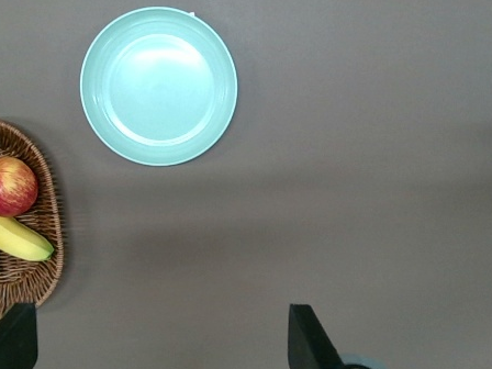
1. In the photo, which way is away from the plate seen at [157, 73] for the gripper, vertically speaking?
down
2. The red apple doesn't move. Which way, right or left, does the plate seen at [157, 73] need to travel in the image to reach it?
left
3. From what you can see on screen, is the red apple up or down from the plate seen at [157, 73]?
down
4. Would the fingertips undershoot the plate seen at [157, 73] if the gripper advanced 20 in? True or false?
false
